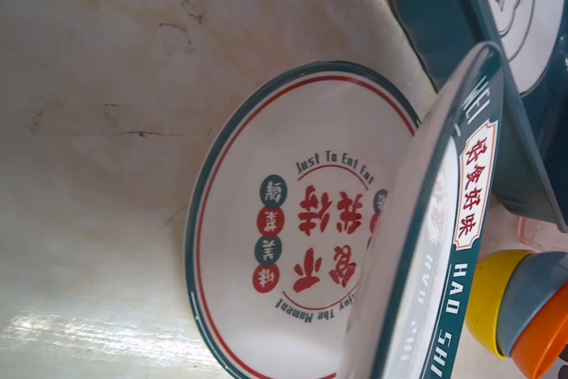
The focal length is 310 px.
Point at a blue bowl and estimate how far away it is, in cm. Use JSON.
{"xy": [540, 275], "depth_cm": 27.9}
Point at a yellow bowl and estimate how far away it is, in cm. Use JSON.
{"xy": [494, 272], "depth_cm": 31.2}
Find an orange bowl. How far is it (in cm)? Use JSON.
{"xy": [546, 335], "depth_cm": 26.2}
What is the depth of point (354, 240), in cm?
23.4
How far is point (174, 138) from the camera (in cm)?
15.0
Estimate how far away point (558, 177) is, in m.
0.39
